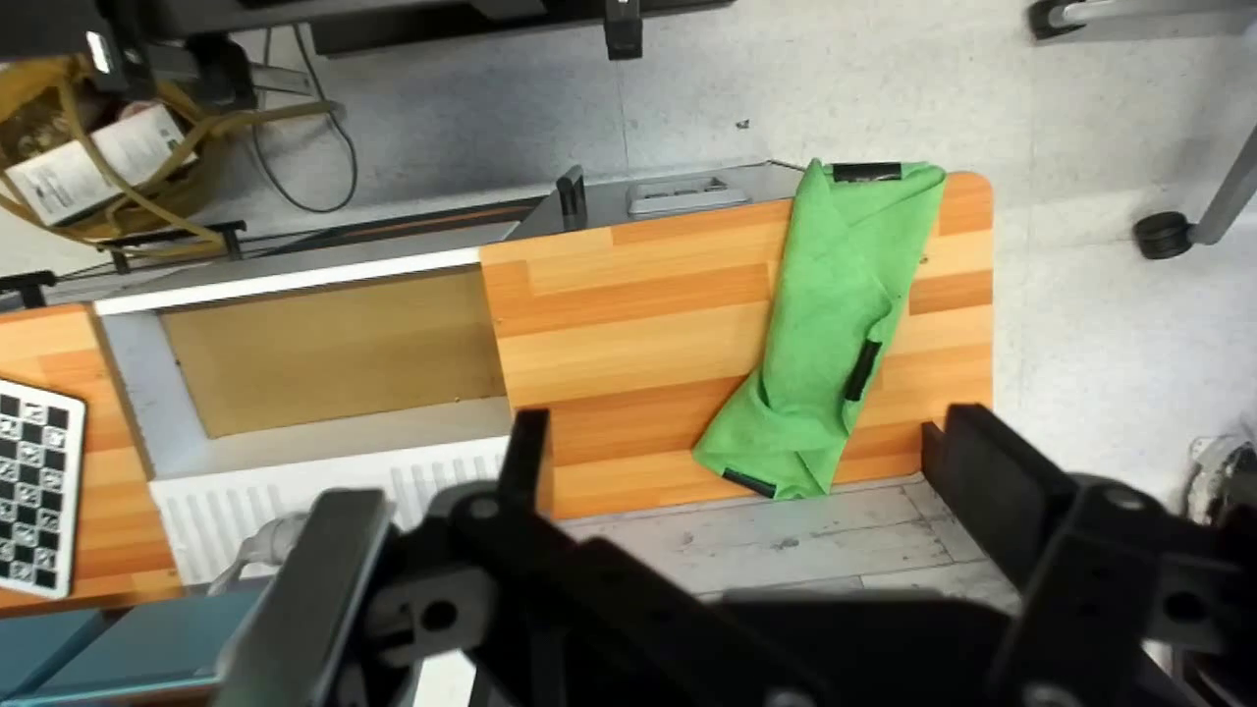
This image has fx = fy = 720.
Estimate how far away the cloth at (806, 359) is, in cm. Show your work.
Physical span ≈ 27.3 cm
Endpoints: (755, 488), (878, 181)
Span in pixels = √((878 − 755)² + (488 − 181)²) = 331 px
Distance from the camera = focal length × physical span / span in pixels = 720 × 27.3 / 331 = 59.4 cm
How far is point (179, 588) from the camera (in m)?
0.698
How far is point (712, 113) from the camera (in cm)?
110.1
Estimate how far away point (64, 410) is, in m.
0.640
